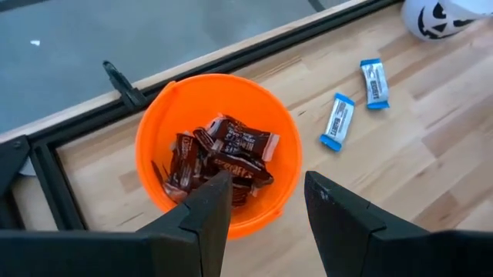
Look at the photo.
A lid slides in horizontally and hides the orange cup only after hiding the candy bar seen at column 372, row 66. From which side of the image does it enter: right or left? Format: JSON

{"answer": "right"}

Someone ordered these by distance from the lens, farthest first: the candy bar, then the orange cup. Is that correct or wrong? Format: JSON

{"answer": "correct"}

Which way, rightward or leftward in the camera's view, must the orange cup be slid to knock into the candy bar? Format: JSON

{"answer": "rightward"}

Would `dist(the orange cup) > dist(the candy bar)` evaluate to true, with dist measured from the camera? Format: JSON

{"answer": "no"}

